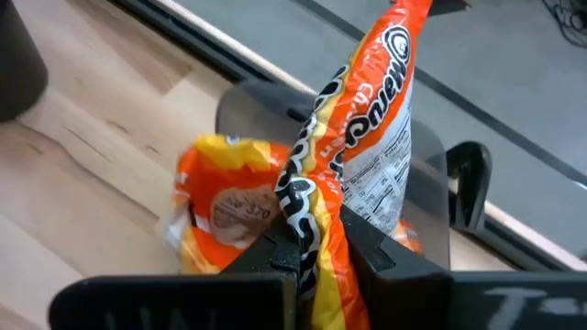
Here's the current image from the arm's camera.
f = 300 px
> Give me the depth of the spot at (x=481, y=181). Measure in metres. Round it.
The camera is 0.23m from the spot at (x=481, y=181).
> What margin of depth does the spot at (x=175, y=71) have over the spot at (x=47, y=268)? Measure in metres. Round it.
Around 0.07m deeper.
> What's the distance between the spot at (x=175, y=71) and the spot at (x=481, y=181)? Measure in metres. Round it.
roughly 0.27m
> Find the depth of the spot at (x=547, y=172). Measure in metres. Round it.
That's 1.37m.
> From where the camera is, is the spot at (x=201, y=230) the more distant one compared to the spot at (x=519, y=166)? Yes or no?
No.
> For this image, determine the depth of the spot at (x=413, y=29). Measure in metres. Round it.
0.11m from the camera.
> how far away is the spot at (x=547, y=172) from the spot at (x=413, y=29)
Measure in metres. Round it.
Straight line: 1.70m.
